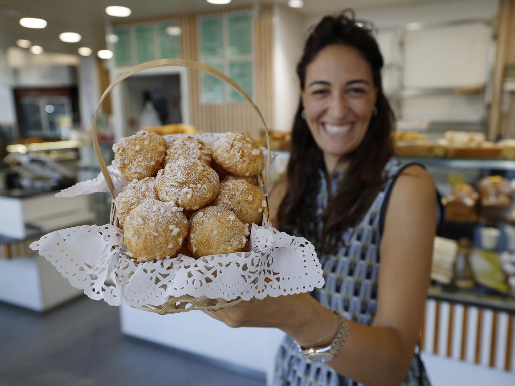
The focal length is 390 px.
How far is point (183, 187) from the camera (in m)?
0.754
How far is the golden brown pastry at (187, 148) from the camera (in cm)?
86.1
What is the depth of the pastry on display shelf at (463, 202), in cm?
241.4
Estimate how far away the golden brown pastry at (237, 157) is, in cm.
84.6
